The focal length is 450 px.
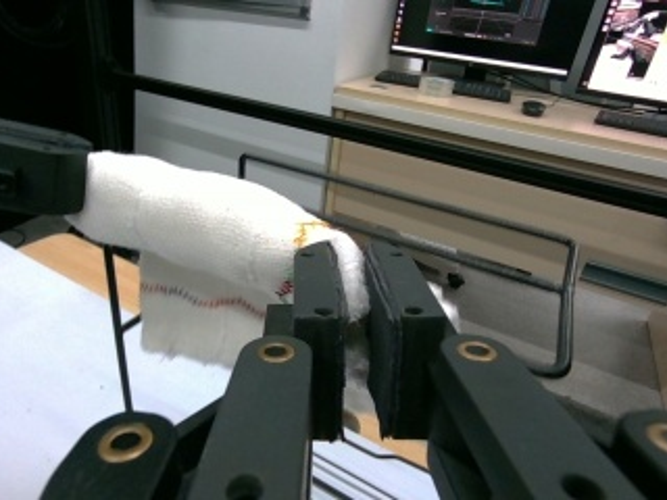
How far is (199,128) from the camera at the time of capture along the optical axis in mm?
1662

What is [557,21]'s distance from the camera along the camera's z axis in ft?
4.640

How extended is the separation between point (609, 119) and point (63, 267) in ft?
4.440

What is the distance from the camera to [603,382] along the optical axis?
1456 millimetres

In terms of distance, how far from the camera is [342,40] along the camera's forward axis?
133.5 cm

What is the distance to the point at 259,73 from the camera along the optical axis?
1.463m

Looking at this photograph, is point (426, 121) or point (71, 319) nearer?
point (71, 319)

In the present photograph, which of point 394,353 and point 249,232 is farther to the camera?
point 249,232

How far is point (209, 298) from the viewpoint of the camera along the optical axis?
0.506ft

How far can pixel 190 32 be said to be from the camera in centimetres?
151.3

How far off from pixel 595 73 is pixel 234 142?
116.9 centimetres

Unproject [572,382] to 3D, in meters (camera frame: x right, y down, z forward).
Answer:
(0.736, 0.409, 1.438)

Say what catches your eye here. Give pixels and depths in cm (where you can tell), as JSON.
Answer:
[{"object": "fabric", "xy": [201, 236], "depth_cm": 12.5}, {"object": "rack rod", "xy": [115, 313]}]

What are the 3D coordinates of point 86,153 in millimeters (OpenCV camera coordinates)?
(-86, -34, 152)

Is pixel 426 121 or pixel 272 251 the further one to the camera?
pixel 426 121

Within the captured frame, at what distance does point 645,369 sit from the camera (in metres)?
1.533

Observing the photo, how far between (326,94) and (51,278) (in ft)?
3.376

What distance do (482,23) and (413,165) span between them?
21.64 inches
